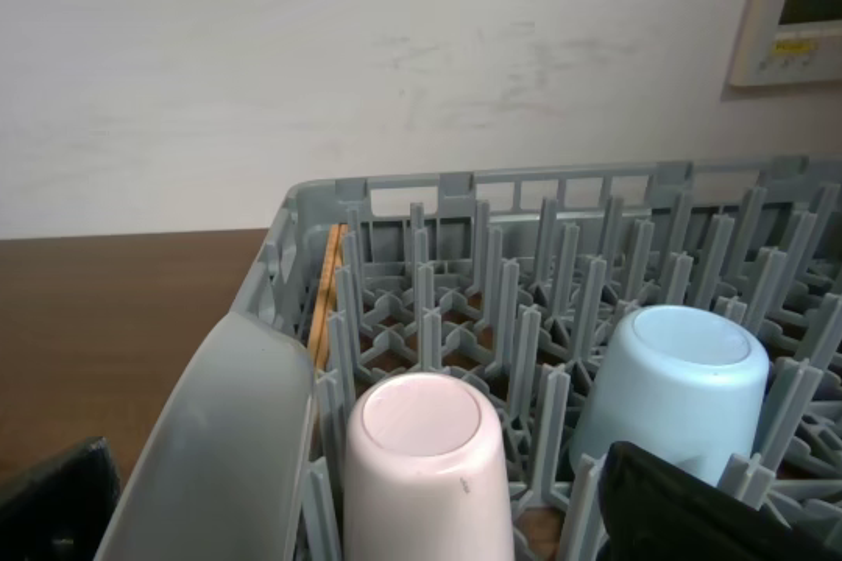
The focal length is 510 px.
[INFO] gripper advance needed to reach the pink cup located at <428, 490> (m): 0.055
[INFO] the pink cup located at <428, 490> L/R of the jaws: right
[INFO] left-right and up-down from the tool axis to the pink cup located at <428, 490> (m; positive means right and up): [0.025, -0.066]
